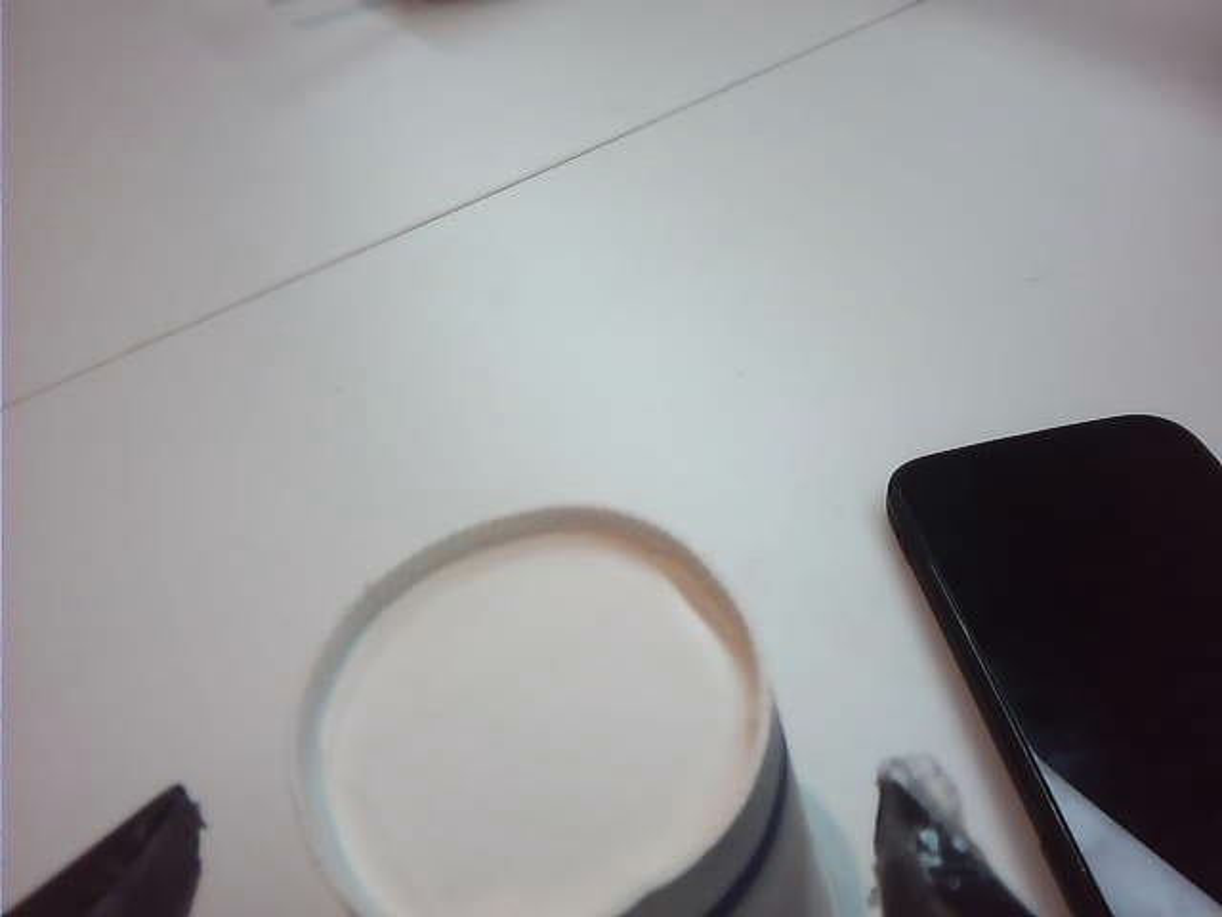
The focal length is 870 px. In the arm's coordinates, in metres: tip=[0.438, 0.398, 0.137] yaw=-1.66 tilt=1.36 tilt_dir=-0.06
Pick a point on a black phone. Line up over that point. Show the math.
Black phone: pixel (1089, 631)
Going straight down, the gripper lands at: (561, 843)
Offset right in the image ~ 0.101 m
Offset up in the image ~ 0.071 m
Image right, in the arm's axes = (cos(yaw), sin(yaw)) = (cos(-1.66), sin(-1.66)) = (-0.089, -0.996)
Image up, in the arm's axes = (-sin(yaw), cos(yaw)) = (0.996, -0.089)
Move = offset right * image right + offset up * image up = 0.101 * (-0.089, -0.996) + 0.071 * (0.996, -0.089) = (0.062, -0.107) m
Goal = tip + move = (0.438, 0.398) + (0.062, -0.107) = (0.500, 0.291) m
Distance to move = sqrt(0.062**2 + (-0.107)**2) = 0.124 m
Lined up to begin with (within 0.02 m)? 0.124 >= 0.02, so no
